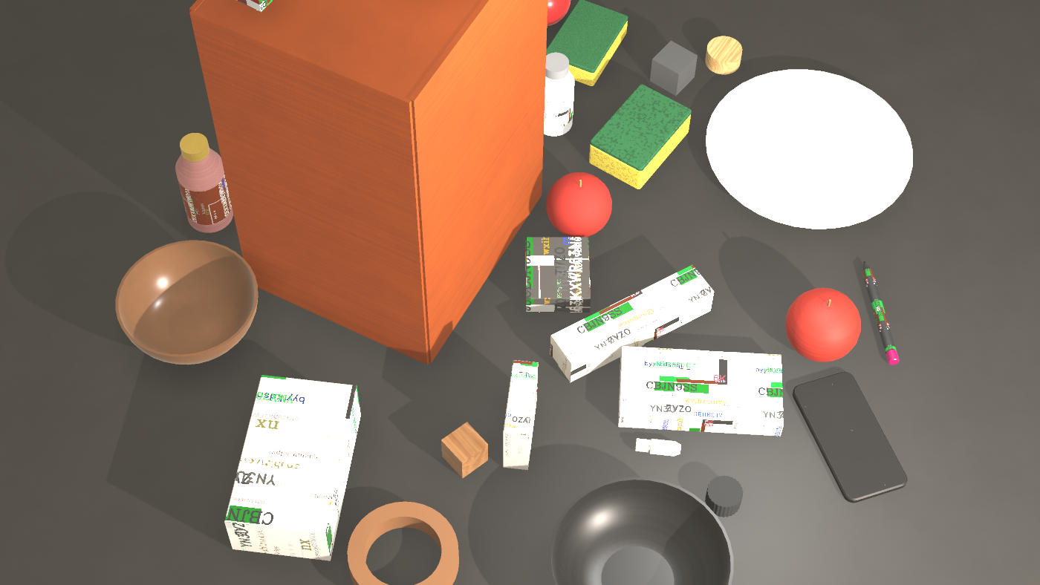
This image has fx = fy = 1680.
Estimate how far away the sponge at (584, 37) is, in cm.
211.4
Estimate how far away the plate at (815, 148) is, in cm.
195.9
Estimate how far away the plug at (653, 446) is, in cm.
171.8
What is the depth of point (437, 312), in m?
1.75
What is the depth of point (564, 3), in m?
2.04
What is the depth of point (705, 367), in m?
1.77
